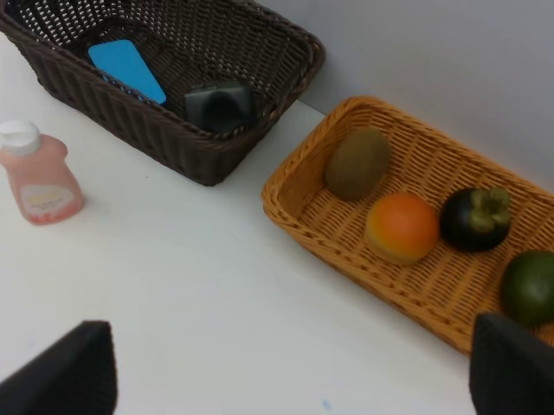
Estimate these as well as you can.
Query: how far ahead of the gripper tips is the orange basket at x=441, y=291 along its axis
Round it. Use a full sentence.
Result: Moving straight along its axis, the tool tip reaches the level of the orange basket at x=441, y=291 after 32 cm.
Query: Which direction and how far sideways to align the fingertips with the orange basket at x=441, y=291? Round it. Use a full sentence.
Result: The lateral shift required before the jaws line up with the orange basket at x=441, y=291 is 15 cm right.
